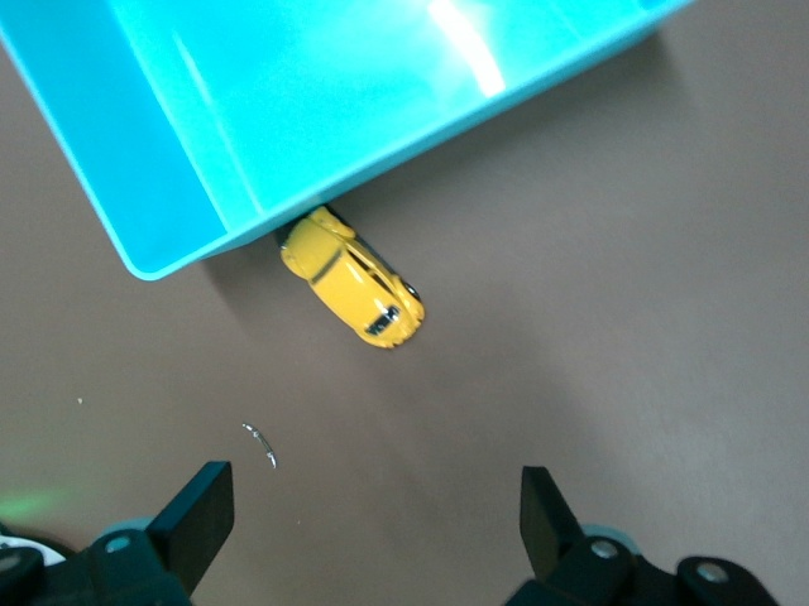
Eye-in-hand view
How about the car, does it exceed 2 centimeters across?
Yes
Quick one: depth of the car (centimeters)? Roughly is fine.
It's roughly 31 centimeters from the lens.
How long is the car physically (centimeters)? Roughly is fine.
About 11 centimeters.
